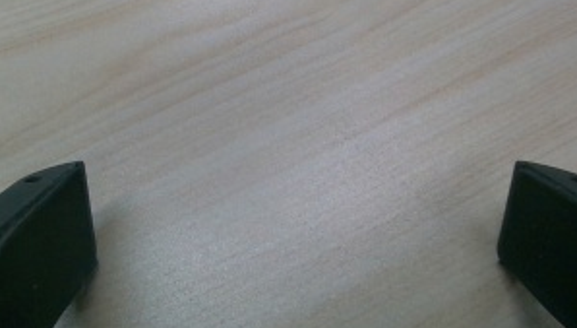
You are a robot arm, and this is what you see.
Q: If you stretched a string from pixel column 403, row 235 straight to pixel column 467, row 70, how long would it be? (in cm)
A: 6 cm.
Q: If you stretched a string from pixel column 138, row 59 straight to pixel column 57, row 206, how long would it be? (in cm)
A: 7 cm.
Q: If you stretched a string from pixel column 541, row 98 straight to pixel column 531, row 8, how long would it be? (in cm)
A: 4 cm.
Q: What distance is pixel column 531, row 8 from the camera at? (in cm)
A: 14 cm.
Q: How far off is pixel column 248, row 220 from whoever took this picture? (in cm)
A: 11 cm.
